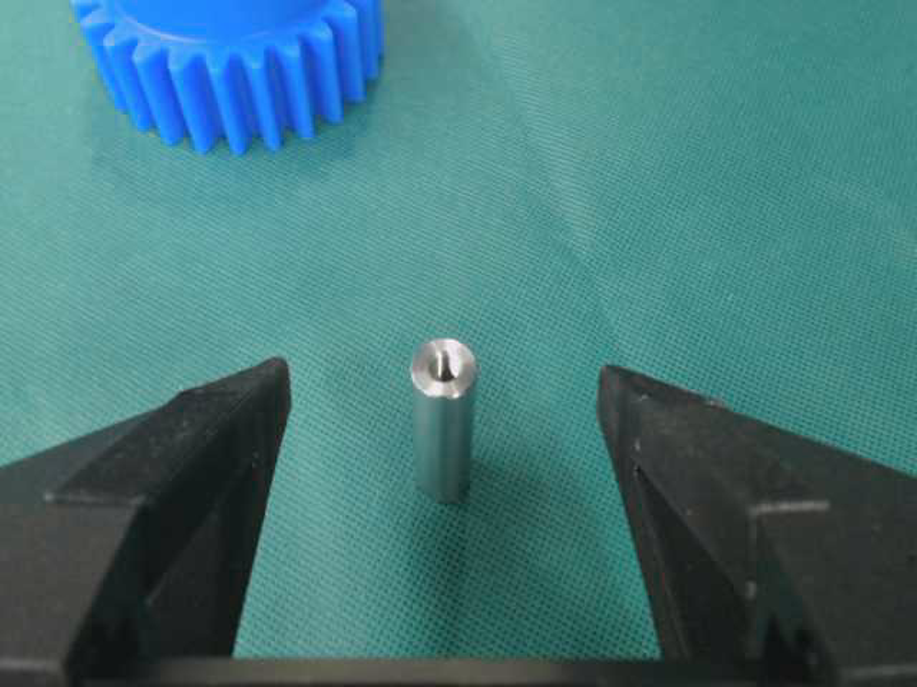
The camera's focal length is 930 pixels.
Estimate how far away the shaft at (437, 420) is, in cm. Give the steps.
Real size ≈ 1.1 cm
Edges: (413, 420), (472, 420)
Apparent size = 472 − 413 = 59 px
Depth = focal length × real size / apparent size = 930 × 1.1 / 59 = 17.3 cm
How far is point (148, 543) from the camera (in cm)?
9.7
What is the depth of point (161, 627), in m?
0.113
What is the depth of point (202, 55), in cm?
22.3
